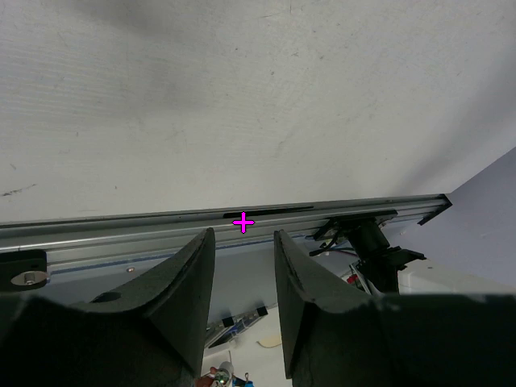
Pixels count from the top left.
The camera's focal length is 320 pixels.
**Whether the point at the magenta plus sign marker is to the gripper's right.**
No.

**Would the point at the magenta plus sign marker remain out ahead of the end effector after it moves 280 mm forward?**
No.

